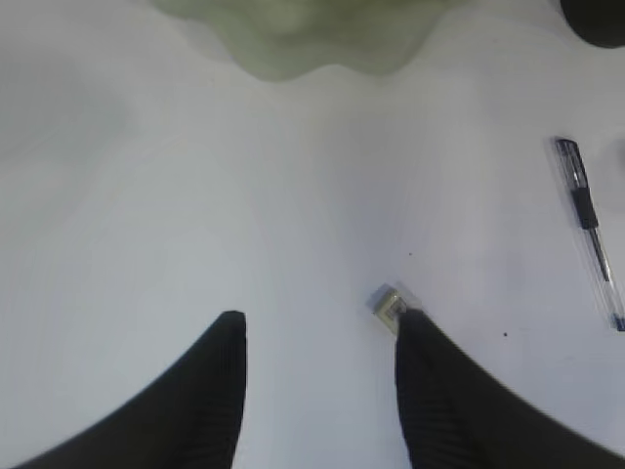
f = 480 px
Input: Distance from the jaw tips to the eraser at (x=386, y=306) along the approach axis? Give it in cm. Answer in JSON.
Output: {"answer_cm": 18.6}
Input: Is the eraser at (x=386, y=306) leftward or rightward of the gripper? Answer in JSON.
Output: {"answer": "right"}
